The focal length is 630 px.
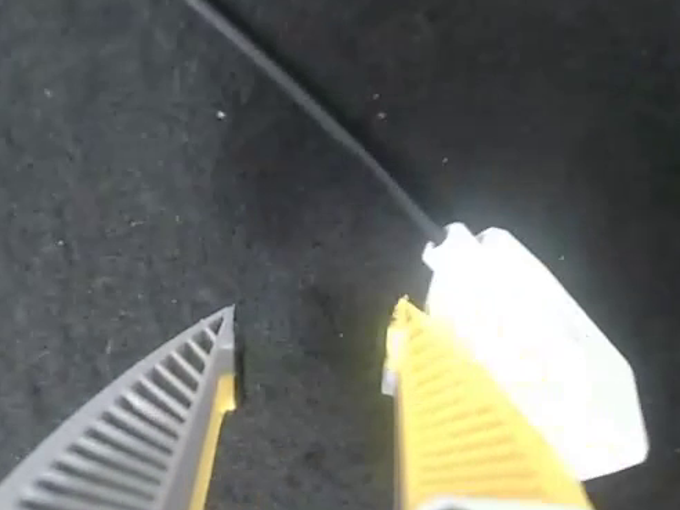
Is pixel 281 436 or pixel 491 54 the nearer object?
pixel 491 54

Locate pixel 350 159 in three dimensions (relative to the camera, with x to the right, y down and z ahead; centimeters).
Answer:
(0.2, -2.0, 13.5)

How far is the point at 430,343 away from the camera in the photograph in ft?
0.390

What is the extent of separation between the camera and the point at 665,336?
15.5 centimetres

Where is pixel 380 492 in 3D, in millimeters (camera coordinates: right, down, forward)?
(10, 61, 165)

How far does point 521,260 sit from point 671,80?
0.048 metres

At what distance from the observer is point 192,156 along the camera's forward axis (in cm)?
13.2

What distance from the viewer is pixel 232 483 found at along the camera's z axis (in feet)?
0.529

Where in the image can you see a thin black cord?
(267, 69)

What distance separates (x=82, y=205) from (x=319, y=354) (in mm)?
64

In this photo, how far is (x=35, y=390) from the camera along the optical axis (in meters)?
0.148

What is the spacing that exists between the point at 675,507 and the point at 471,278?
0.095m

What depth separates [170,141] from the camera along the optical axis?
5.13 inches

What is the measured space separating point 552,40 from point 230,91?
6.6 centimetres

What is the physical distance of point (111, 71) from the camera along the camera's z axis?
12.5cm

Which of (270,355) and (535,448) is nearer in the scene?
(535,448)

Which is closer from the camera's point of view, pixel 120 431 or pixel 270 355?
pixel 120 431

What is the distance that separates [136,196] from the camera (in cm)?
13.4
